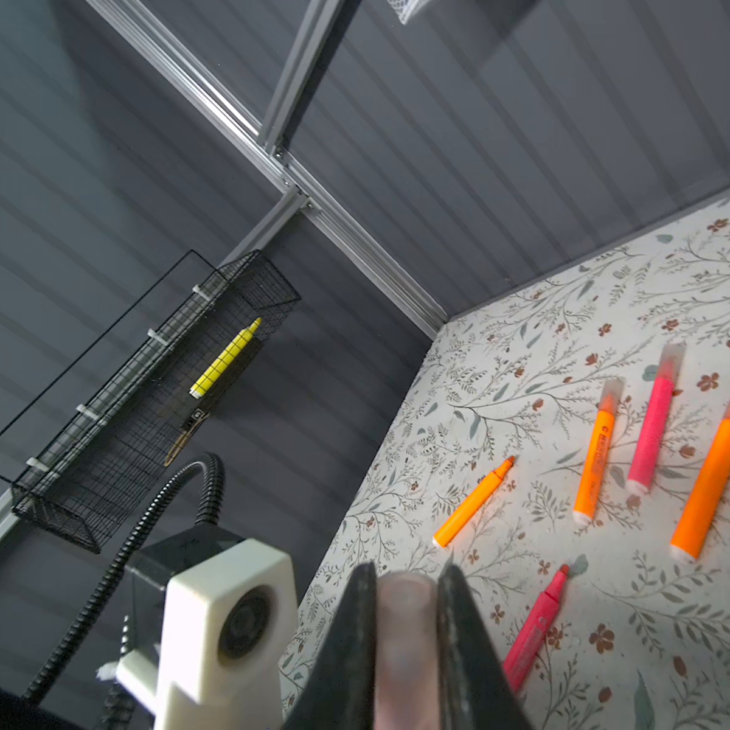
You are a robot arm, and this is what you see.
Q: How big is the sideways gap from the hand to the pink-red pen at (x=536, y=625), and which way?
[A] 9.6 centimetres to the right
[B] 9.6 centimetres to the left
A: A
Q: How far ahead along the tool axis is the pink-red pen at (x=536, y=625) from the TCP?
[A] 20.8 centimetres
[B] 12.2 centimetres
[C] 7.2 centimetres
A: B
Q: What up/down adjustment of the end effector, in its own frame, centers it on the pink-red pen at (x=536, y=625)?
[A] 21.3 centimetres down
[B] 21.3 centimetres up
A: A
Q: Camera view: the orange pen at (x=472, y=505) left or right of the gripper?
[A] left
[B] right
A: B
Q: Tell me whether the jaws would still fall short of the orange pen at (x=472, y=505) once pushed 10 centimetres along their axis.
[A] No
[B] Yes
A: B
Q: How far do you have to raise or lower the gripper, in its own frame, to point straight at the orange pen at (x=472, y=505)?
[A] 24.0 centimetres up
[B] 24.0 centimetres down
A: B
